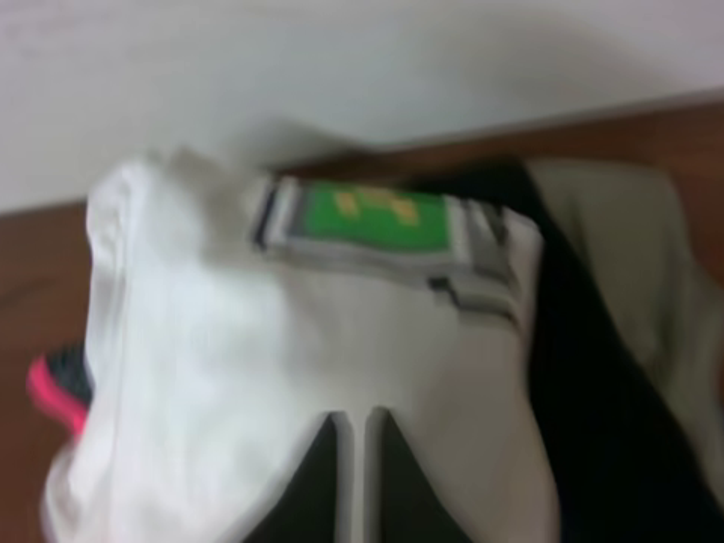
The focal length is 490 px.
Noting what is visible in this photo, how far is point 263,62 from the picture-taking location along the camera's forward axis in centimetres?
28.1

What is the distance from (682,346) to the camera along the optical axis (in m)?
0.230

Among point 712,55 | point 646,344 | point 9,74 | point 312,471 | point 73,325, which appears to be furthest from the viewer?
point 73,325

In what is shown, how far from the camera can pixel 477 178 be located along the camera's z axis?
0.259 m

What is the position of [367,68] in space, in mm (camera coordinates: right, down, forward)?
(3, -121, 292)

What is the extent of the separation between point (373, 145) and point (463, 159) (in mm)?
66

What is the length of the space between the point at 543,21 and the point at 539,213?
11.3 cm

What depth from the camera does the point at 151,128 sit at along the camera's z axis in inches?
12.62

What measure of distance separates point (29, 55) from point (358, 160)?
207 mm

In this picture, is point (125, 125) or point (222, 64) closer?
point (222, 64)

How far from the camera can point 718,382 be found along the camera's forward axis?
26.4 centimetres

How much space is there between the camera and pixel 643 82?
32.1cm

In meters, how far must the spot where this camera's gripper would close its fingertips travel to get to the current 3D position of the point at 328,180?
0.282

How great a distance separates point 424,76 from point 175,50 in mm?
146

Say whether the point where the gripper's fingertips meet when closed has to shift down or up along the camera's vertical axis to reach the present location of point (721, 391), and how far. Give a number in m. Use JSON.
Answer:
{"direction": "down", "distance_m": 0.029}

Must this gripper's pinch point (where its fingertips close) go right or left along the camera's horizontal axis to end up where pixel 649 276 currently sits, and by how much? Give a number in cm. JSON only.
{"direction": "right", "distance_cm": 14.1}

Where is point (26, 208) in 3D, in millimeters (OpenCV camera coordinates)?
(-269, -50, 388)

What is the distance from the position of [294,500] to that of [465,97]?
0.305m

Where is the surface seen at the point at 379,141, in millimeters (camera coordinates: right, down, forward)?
(12, -93, 350)

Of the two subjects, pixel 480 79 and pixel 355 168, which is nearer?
pixel 480 79

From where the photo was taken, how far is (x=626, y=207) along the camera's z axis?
0.260m

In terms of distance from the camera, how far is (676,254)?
248 mm

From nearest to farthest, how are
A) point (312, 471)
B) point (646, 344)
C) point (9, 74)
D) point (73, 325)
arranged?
point (312, 471)
point (646, 344)
point (9, 74)
point (73, 325)

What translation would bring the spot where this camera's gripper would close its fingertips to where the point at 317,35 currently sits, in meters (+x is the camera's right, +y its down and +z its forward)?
(-0.024, -0.164, 0.173)

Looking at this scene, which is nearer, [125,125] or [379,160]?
[125,125]

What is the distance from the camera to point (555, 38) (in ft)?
0.931

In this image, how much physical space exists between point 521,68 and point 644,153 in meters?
0.107
